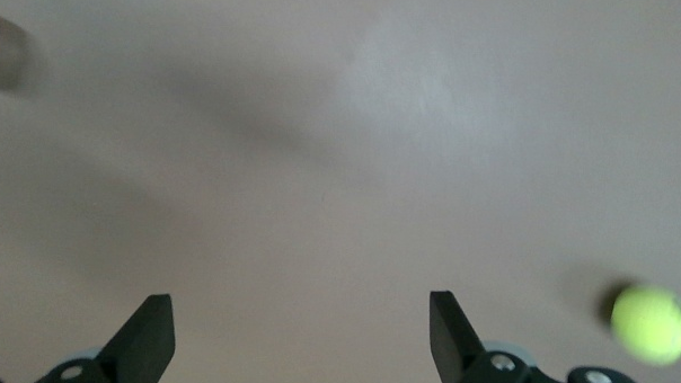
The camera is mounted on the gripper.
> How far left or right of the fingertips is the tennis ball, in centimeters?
Maybe 33.2 cm right.
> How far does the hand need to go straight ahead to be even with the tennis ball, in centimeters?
25.0 cm in the pointing direction.
